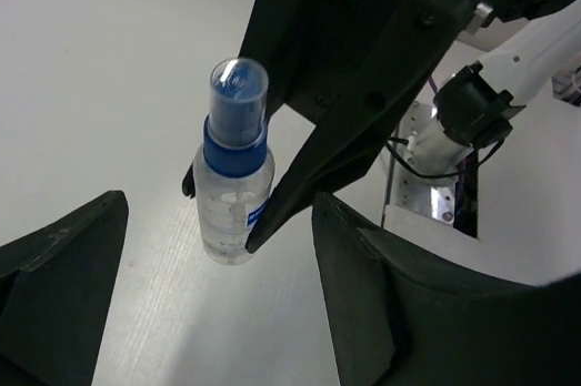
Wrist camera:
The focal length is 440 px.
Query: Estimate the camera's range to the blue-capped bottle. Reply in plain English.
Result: 15.3 cm.
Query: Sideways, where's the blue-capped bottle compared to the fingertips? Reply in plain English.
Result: It comes to 0.6 cm right.
